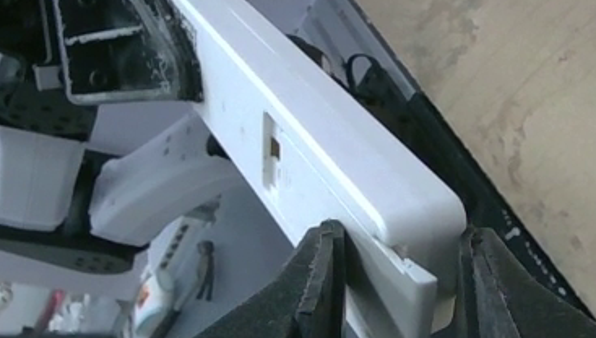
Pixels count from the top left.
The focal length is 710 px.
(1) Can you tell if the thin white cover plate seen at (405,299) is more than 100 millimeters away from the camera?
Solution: yes
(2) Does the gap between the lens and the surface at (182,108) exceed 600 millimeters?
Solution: yes
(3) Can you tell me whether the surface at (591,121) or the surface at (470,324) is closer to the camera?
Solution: surface at (470,324)
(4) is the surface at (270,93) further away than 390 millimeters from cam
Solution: no
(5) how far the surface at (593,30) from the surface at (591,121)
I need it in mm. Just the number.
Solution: 58
